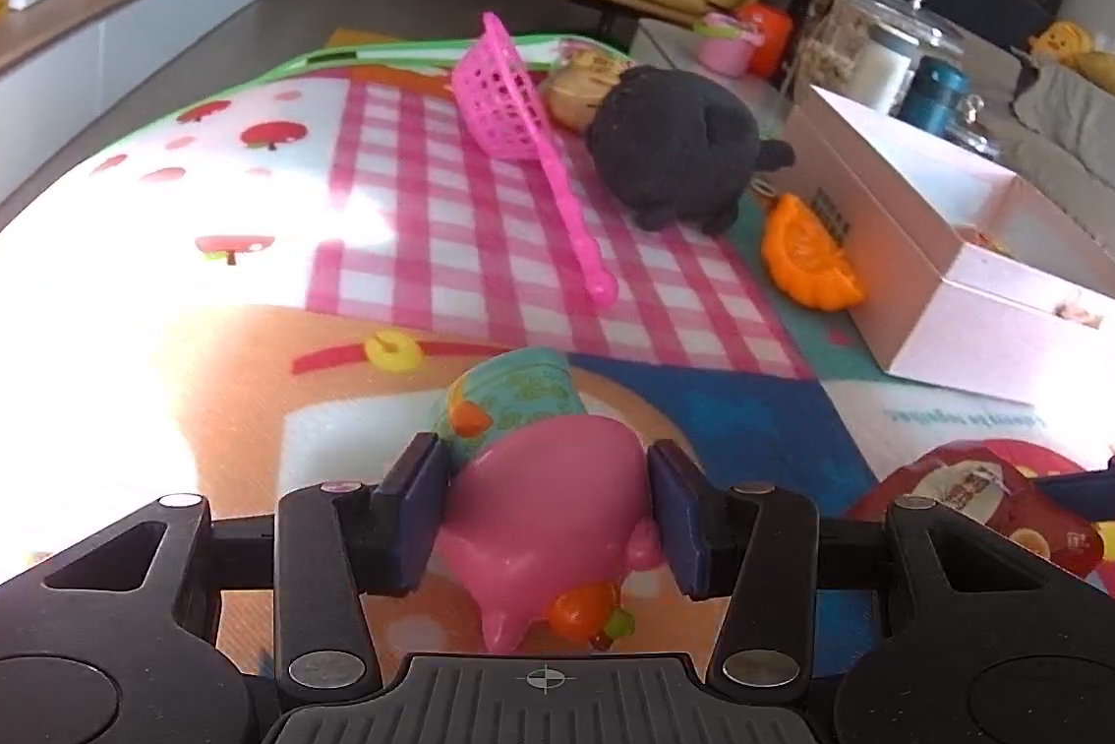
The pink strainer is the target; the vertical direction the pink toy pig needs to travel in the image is up.
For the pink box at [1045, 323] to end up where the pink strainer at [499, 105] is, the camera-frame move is 10 inches left, 4 inches up and 2 inches forward.
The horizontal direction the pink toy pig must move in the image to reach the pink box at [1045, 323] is right.
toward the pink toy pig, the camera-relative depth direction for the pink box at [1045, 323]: closer
